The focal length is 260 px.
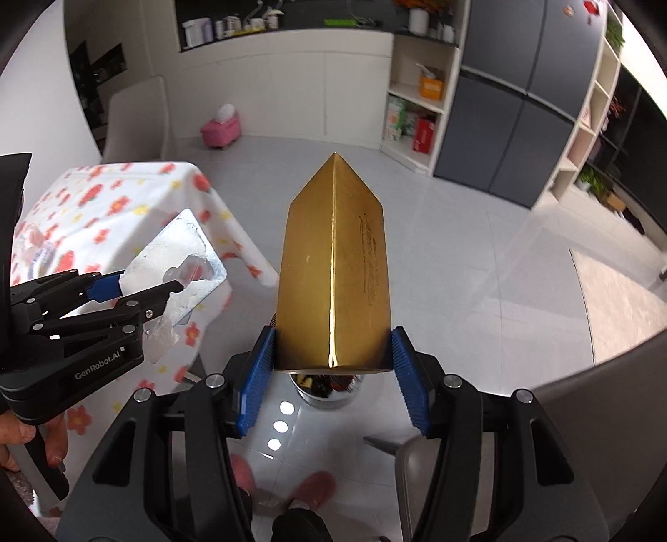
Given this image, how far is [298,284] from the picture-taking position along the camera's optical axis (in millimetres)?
109

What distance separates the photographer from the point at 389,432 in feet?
2.441

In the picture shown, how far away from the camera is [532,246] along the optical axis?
126.1 cm

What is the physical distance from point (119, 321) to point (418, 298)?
1081 millimetres

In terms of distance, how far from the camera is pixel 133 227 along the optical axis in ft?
0.934

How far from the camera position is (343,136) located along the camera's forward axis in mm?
1759

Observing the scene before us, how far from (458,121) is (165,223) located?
5.091 feet

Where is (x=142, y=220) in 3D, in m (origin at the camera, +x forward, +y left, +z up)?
(0.296, 0.279, 0.070)

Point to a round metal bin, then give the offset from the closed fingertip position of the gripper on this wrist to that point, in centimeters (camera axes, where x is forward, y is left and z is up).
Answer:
(327, 390), offset (67.4, 1.7, -37.9)

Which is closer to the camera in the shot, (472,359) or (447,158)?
(472,359)

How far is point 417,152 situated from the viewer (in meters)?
1.655

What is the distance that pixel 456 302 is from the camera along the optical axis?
1.042 meters

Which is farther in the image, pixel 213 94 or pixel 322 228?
pixel 213 94

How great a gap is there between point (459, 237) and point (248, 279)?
3.605 ft

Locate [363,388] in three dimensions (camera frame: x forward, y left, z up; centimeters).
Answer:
(84.0, -11.1, -42.8)

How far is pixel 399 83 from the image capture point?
151.5 centimetres

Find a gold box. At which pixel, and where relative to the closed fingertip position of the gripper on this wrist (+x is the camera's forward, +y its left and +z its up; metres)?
(336, 275), offset (-0.035, 0.000, 0.034)

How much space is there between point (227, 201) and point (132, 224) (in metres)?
1.222

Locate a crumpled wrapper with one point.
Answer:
[36,246]

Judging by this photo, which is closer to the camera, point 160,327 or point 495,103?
point 160,327
